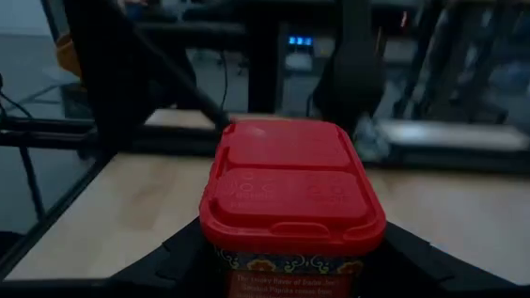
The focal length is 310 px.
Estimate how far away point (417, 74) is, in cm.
244.2
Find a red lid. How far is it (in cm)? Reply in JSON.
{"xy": [288, 203], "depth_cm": 7.3}
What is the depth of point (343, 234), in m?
0.070
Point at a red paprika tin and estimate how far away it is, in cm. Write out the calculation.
Pixel: (293, 222)
Endpoints: (202, 227), (384, 227)
Apparent size = 384 - 202 = 182 px
Actual size ≈ 4.2 cm
Distance from the camera = focal length · actual size / apparent size = 310 · 4.2 / 182 = 7.2 cm
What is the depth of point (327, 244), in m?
0.069
